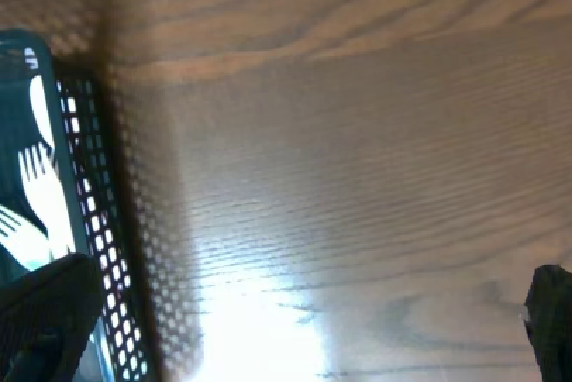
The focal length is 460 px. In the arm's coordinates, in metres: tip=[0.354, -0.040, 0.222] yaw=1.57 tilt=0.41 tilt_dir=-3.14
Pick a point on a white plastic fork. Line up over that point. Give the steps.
White plastic fork: pixel (14, 233)
Going straight down, the gripper lands at: (311, 171)
Gap right in the image ≈ -0.207 m
Gap up in the image ≈ -0.043 m
Image right, in the arm's axes = (cos(yaw), sin(yaw)) = (cos(1.57), sin(1.57)) = (0.001, 1.000)
Image up, in the arm's axes = (-sin(yaw), cos(yaw)) = (-1.000, 0.001)
Move = gap right × image right + gap up × image up = -0.207 × (0.001, 1.000) + (-0.043) × (-1.000, 0.001) = (0.043, -0.207) m
New position = tip + move = (0.354, -0.040) + (0.043, -0.207) = (0.397, -0.247) m
Length of the move = √(0.043² + (-0.207)²) = 0.211 m
Lined up already (within 0.02 m)? 0.211 ≥ 0.02, so no
